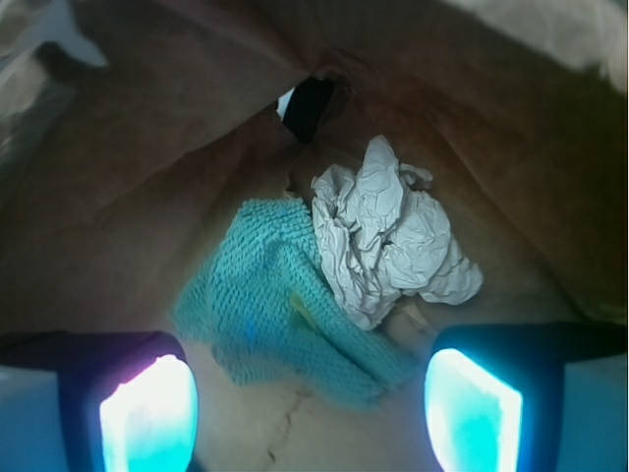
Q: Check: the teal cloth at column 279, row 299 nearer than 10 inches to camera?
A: Yes
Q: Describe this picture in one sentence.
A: A gripper with two brightly glowing fingertips reaches into what looks like a brown paper bag holding a teal textured cloth and a crumpled piece of white paper.
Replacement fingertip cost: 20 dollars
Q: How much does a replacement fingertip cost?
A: A replacement fingertip costs 20 dollars.
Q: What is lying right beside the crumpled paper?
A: a teal textured cloth
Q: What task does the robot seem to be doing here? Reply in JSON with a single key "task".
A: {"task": "picking items out of or placing them into a bag"}
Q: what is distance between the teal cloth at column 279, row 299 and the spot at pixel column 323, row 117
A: Around 3 inches
